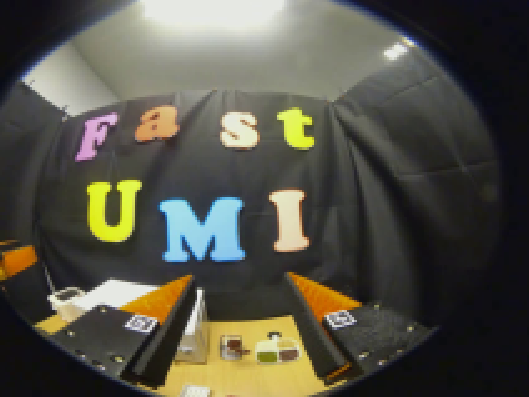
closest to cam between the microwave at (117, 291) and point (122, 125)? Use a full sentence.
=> Between point (122, 125) and the microwave at (117, 291), the nearer to the camera turns out to be the microwave at (117, 291).
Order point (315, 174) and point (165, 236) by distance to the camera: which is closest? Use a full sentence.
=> Between point (315, 174) and point (165, 236), the lens is nearest to point (165, 236).
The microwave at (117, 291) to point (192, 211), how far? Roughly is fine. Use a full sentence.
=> The segment joining the microwave at (117, 291) and point (192, 211) has a length of 48 centimetres.
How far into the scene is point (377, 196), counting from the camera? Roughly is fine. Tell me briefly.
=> The camera is separated from point (377, 196) by 68 centimetres.
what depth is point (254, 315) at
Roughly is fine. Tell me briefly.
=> The camera sees point (254, 315) at a depth of 62 centimetres.
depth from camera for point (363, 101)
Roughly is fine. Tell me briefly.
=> Point (363, 101) has a depth from the camera of 69 centimetres.
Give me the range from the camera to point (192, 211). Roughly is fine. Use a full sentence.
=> Seen from the camera, point (192, 211) lies at a depth of 65 centimetres.
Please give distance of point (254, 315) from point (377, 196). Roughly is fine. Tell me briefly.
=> The straight-line distance between point (254, 315) and point (377, 196) is 81 centimetres.
